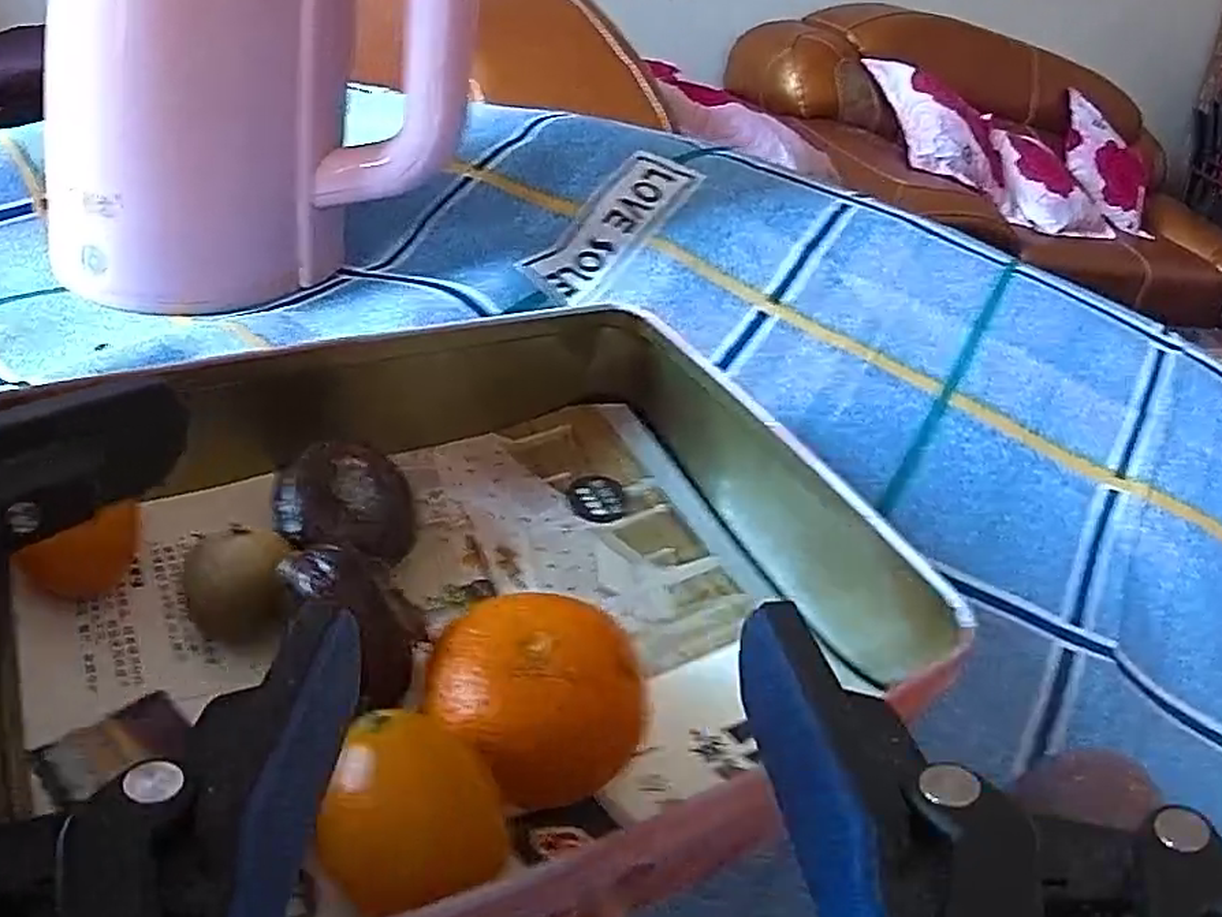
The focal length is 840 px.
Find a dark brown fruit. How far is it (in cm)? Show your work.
Location: (341, 492)
Opposite edges: (274, 486), (413, 510)
Apparent size = sqrt((413 - 274)^2 + (510 - 486)^2) = 141 px
Real size ≈ 3.4 cm
Distance = focal length * real size / apparent size = 840 * 3.4 / 141 = 20.3 cm
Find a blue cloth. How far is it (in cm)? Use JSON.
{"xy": [1199, 596], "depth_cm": 22.2}
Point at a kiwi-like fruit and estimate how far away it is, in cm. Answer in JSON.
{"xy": [234, 596], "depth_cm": 17.1}
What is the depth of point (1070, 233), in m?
2.027
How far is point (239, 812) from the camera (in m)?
0.071
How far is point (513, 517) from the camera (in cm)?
23.7
